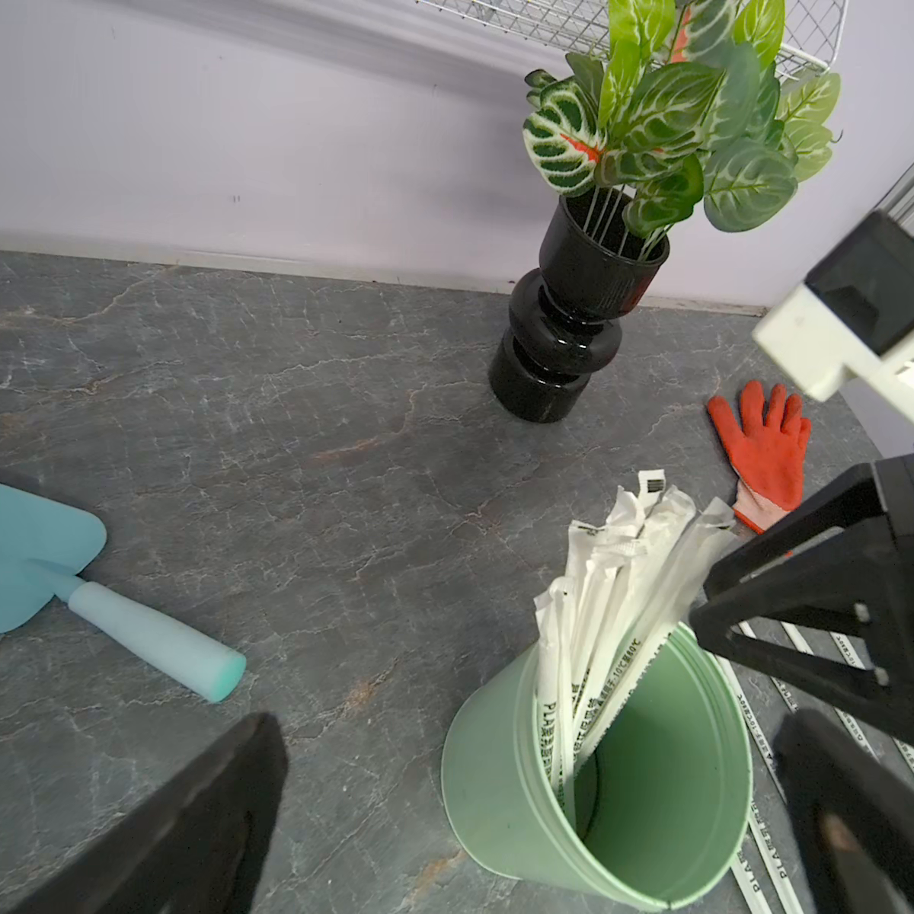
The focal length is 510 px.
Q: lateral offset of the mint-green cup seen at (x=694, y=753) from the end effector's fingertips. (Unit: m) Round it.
That's 0.07 m to the right.

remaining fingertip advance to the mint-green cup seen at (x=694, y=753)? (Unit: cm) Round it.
About 8 cm.

